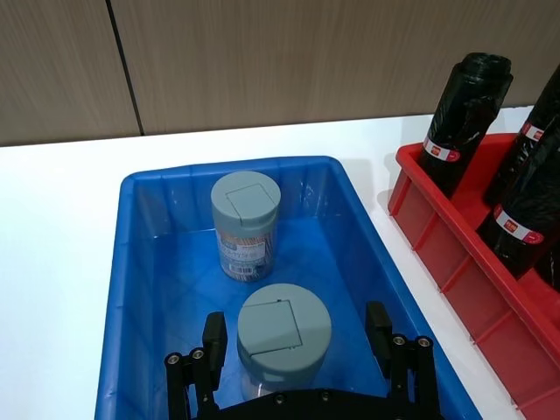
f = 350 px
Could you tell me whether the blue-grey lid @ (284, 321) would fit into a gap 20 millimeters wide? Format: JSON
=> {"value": false}
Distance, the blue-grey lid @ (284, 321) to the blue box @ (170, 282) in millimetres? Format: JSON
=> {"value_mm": 138}
